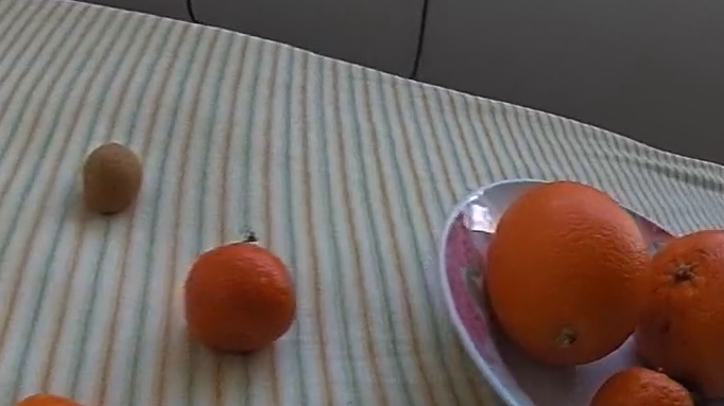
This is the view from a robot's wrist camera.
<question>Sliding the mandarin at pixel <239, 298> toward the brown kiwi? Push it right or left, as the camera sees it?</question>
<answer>left</answer>
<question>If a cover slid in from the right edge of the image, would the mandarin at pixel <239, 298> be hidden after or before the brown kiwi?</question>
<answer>before</answer>
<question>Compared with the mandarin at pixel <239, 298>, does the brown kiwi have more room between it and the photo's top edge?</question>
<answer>no</answer>
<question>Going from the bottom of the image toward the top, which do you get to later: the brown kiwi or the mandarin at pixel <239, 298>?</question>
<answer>the brown kiwi</answer>
